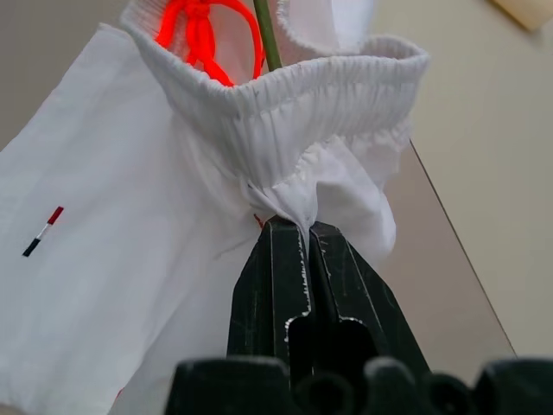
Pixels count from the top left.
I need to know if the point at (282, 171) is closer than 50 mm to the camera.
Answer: no
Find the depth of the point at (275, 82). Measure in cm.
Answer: From where the picture was taken, the point at (275, 82) is about 6.9 cm away.
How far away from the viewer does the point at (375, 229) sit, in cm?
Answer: From the lens, the point at (375, 229) is about 11.2 cm away.
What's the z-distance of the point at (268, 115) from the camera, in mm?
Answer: From the viewpoint of this photo, the point at (268, 115) is 72 mm away.
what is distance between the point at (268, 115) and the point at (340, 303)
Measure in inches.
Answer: The distance from the point at (268, 115) to the point at (340, 303) is 1.6 in.
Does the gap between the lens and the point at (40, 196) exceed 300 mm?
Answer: no
